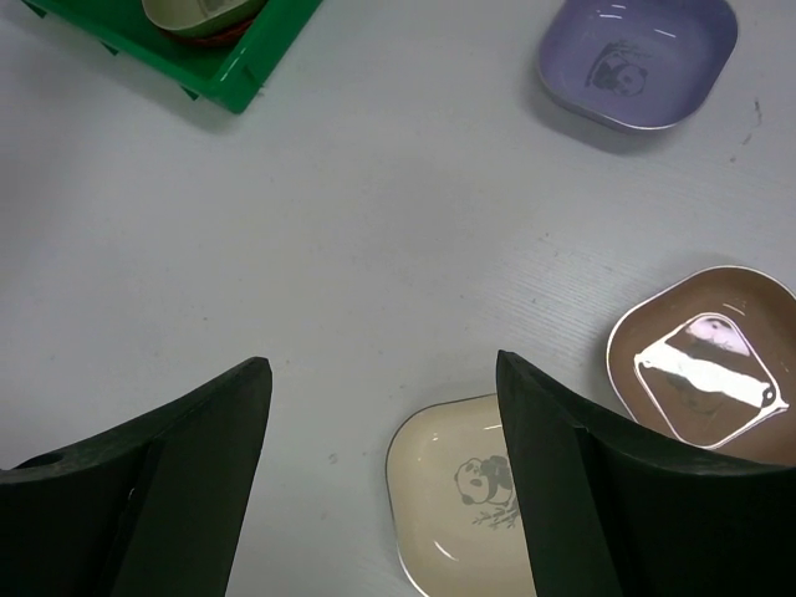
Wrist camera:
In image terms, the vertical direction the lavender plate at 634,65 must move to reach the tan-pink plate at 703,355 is down.
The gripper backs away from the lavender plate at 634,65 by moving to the left.
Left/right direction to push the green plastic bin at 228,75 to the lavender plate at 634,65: right.
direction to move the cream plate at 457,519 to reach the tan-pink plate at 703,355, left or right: right
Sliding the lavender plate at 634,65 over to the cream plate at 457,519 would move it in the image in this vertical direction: down.
